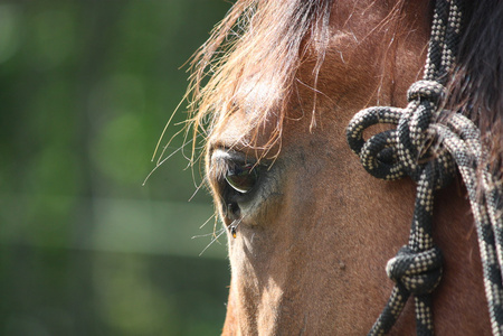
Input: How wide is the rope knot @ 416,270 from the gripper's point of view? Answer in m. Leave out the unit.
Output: 0.029
